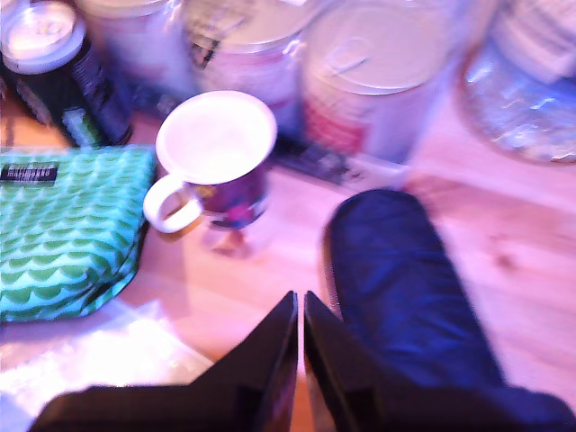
dist the spot at pixel (228, 367) to the mug at (216, 152): 22 centimetres
depth margin the spot at pixel (89, 201) over the spot at pixel (50, 252): 4 centimetres
distance from camera to the spot at pixel (328, 175): 35 centimetres
depth reading for the spot at pixel (331, 321): 11 centimetres
